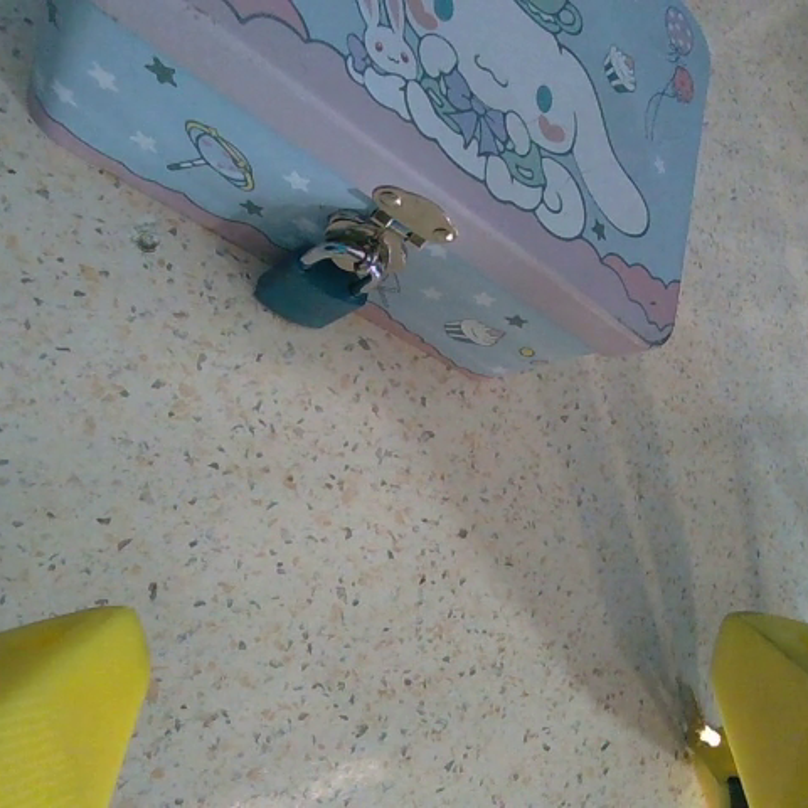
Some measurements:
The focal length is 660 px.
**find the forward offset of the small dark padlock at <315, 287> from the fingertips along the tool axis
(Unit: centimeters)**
10.5 cm

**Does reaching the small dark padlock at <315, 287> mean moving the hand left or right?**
Left

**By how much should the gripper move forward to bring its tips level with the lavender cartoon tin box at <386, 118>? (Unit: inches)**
3.2 in

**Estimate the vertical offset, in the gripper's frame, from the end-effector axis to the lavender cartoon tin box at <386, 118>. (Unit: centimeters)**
Up: 6.4 cm

